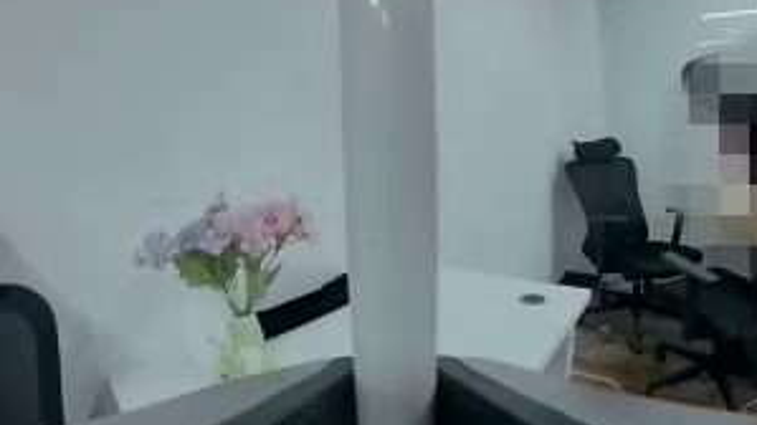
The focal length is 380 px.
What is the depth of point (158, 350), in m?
0.642
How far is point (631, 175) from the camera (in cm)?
213.2
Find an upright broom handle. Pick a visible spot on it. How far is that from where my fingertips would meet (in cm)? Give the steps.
Where the fingertips would meet: at (421, 349), depth ~ 11.0 cm
Upright broom handle: at (381, 31), depth ~ 7.9 cm
Forward = object depth - fingertip depth = 7.9 - 11.0 = -3.1 cm
Right of the fingertips ~ -1.1 cm
Down from the fingertips ~ -8.4 cm
Distance = sqrt(forward**2 + right**2 + down**2) = sqrt((-3.1)**2 + (-1.1)**2 + (-8.4)**2) = 9.0 cm
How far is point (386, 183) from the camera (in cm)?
8.2
